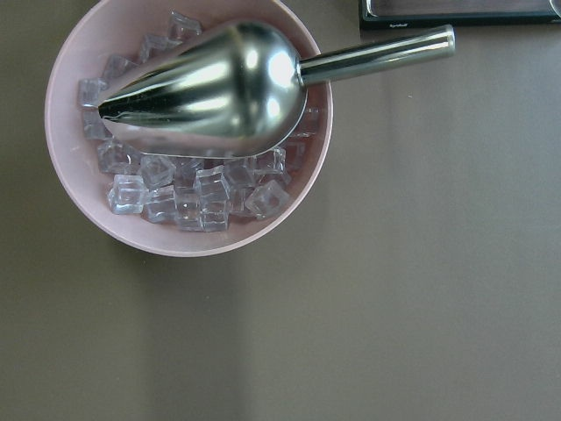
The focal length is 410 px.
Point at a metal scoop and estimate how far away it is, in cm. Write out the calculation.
Pixel: (224, 96)
Edge pixels: (250, 21), (299, 118)
Span in the image = sqrt((299 - 250)**2 + (118 - 21)**2) = 109 px
Real span ~ 7.0 cm
Distance from the camera = focal length * real span / span in the image = 410 * 7.0 / 109 = 26.3 cm
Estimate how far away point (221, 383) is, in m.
0.367
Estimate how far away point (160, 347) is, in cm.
36.9
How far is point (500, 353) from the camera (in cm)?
36.3
